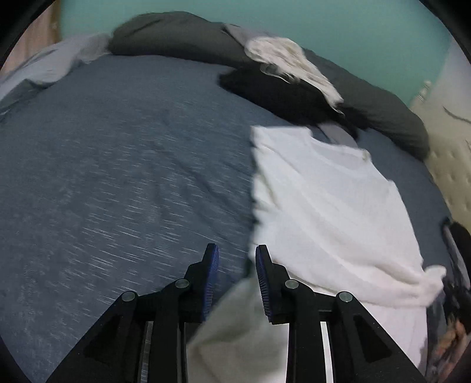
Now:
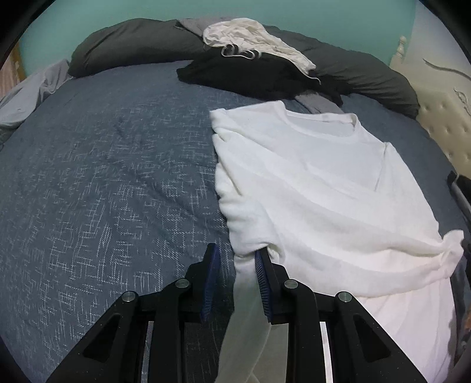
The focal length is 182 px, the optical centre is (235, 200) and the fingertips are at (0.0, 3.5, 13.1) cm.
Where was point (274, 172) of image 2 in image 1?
[299, 190]
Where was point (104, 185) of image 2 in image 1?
[153, 169]
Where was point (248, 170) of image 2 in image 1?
[279, 184]
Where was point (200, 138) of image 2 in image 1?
[240, 147]
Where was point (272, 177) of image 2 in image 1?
[297, 194]
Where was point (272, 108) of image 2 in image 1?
[300, 133]
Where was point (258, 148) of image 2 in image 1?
[288, 167]
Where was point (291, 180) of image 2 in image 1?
[311, 199]
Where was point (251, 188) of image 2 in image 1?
[281, 199]
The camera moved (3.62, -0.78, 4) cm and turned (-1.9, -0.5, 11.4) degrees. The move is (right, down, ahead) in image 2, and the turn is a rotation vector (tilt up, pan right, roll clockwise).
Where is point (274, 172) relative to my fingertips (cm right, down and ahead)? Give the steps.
In image 1: (299, 190)
Lens distortion: small
Corrected for the turn = (299, 190) rotated by (1.9, 0.5, -11.4) degrees = (297, 171)
Disparity in x = 297 − 274 = 23 px
Pixels from centre = 297 − 235 = 62 px
Depth = (focal length × move right − pixels from centre × move ahead) ÷ disparity = (182 × 3.62 − 62 × 4) ÷ 23 = (658.84 − 248) ÷ 23 = 410.84 ÷ 23 = 17.9 cm
Right of the camera ≈ 3.9 cm
Down from the camera ≈ -2.9 cm
From the fingertips = (right, down, depth) − fingertips = (3.9, -2.9, 17.9) − (0.0, 3.5, 13.1) = (3.9, -6.4, 4.8) cm
Between the fingers? no
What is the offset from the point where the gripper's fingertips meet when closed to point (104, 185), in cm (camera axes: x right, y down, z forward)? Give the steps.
In image 1: (153, 169)
Lens distortion: too large to triangulate
Depth by eye ≈ 15.1 cm
Right of the camera ≈ -13.6 cm
Down from the camera ≈ -1.6 cm
From the fingertips = (right, down, depth) − fingertips = (-13.6, -1.6, 15.1) − (0.0, 3.5, 13.1) = (-13.6, -5.1, 2.0) cm
Between the fingers? no
